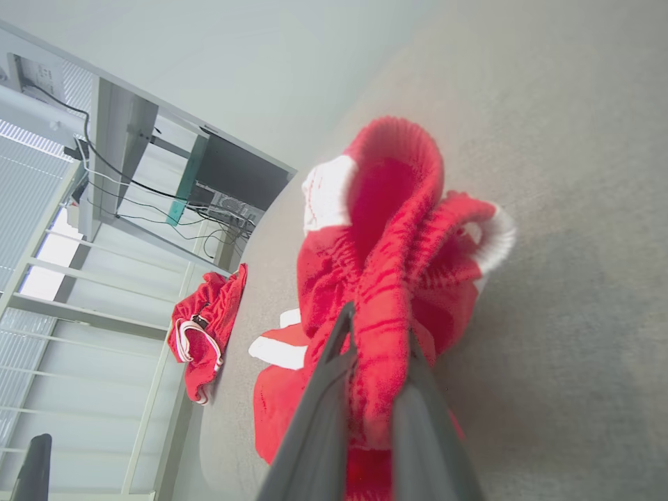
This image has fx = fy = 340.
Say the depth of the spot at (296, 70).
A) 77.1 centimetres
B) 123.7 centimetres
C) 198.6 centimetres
A
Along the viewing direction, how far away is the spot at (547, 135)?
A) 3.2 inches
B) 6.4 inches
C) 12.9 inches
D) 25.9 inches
B
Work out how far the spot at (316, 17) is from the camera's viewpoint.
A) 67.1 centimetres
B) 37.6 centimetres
A
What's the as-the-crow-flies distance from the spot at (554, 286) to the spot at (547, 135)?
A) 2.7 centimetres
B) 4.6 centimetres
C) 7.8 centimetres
C
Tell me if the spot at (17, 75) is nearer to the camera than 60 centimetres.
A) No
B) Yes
A
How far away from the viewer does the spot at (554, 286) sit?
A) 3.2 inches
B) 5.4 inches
B
